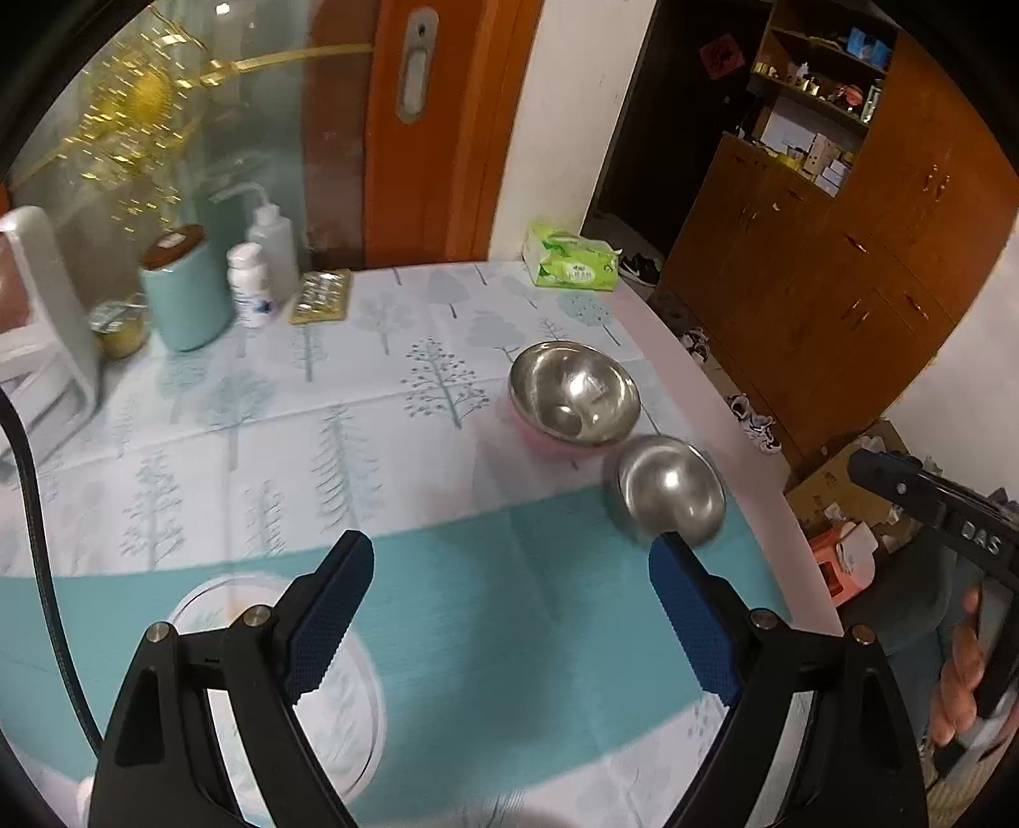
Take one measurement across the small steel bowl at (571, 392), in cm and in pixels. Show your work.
Physical size ≈ 12.2 cm
Opposite edges: (511, 367), (636, 421)
Size in the image = √((636 - 511)² + (421 - 367)²) = 136 px
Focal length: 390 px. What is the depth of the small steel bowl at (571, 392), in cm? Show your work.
Distance = focal length × physical size / size in the image = 390 × 12.2 / 136 = 35.0 cm
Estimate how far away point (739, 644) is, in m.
0.062
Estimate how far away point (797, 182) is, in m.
1.053
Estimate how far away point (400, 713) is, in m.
0.219
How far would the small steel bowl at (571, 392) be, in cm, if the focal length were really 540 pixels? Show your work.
Distance = focal length × physical size / size in the image = 540 × 12.2 / 136 = 48.4 cm
